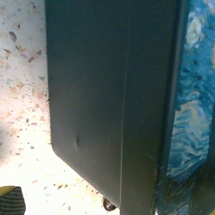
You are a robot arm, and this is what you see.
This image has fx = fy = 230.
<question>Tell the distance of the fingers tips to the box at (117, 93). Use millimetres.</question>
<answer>approximately 48 millimetres</answer>
